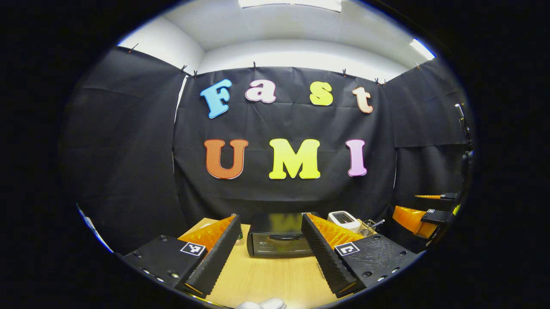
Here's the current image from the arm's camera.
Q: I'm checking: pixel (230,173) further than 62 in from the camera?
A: Nope.
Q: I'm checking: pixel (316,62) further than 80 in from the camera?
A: Nope.
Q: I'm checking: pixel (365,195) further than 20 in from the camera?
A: Yep.
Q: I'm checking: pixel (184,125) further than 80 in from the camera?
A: Nope.
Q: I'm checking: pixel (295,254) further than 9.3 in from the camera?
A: Yep.
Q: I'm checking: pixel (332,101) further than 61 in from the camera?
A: Nope.
